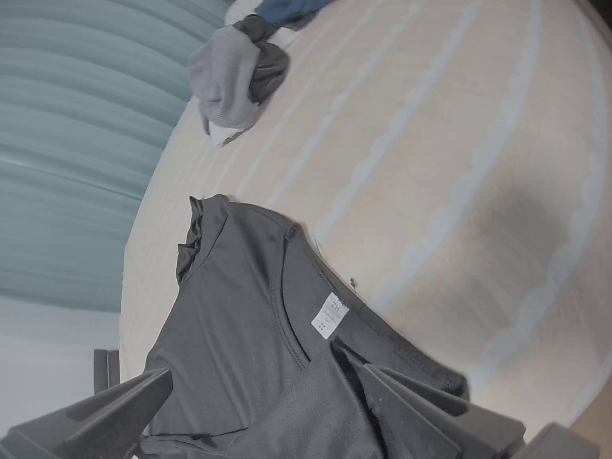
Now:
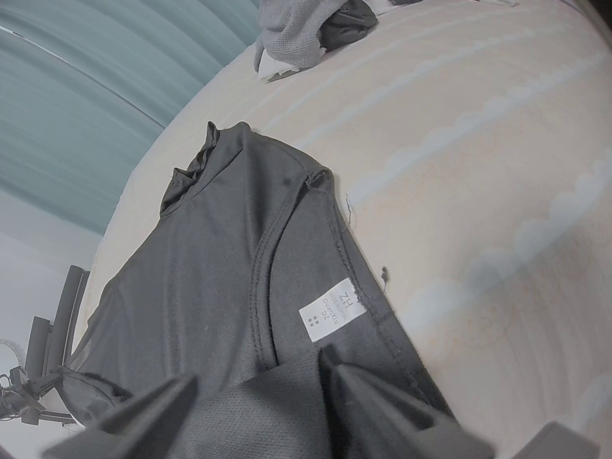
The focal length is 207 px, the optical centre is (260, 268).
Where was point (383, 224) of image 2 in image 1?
[342, 251]
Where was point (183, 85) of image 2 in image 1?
[143, 155]
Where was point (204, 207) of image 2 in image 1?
[216, 270]
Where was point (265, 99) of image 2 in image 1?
[227, 164]
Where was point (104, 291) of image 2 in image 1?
[147, 361]
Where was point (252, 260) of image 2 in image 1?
[269, 301]
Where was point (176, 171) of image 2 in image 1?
[180, 246]
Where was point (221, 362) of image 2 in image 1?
[273, 375]
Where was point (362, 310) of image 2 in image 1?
[347, 309]
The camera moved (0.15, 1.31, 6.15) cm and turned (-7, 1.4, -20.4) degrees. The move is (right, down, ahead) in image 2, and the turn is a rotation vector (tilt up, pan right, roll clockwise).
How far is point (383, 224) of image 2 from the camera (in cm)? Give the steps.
Same point in image 1: (342, 251)
Lens distortion: too large to triangulate
Depth by eye ≈ 9.8 cm
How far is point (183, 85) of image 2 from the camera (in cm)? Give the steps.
Same point in image 1: (143, 155)
Lens distortion: too large to triangulate
Depth by eye ≈ 101.5 cm
